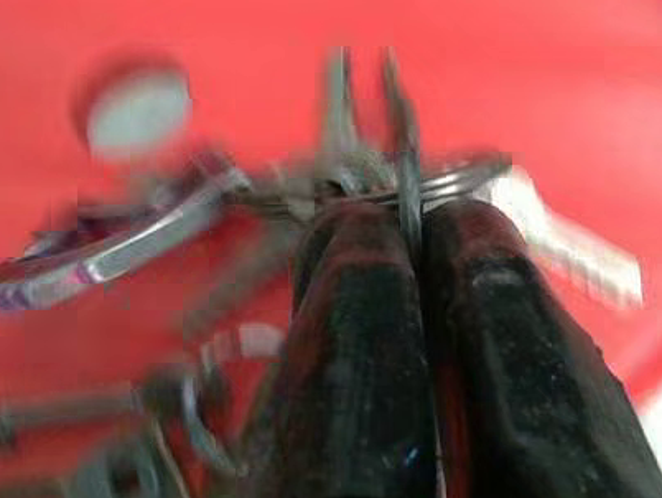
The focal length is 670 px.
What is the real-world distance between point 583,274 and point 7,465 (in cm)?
10.6

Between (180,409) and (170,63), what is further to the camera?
(170,63)

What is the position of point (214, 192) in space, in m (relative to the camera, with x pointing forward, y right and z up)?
(0.140, -0.024, 0.012)

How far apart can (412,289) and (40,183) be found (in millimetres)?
107

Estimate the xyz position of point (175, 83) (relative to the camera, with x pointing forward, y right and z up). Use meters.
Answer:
(0.151, -0.035, 0.038)

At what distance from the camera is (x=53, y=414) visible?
0.381 ft

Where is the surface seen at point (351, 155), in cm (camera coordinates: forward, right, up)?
(13.6, 0.4, 1.9)

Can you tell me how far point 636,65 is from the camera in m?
0.134

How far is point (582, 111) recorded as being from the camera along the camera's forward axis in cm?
13.2

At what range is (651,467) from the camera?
0.056m

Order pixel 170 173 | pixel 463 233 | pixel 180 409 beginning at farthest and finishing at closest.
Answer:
pixel 170 173 > pixel 180 409 > pixel 463 233

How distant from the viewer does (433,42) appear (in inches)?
5.62

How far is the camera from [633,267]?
12.0cm

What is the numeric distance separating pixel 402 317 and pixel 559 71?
0.316 ft

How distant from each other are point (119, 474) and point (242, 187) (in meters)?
0.060

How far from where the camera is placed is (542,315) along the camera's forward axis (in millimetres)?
61

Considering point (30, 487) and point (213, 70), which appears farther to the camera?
point (213, 70)

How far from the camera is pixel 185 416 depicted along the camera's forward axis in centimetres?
11.2

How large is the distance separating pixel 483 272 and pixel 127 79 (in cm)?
11.6

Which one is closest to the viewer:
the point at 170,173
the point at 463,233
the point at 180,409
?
the point at 463,233

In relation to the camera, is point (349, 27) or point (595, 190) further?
point (349, 27)

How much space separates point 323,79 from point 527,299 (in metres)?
0.092

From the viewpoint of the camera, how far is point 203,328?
0.118 metres
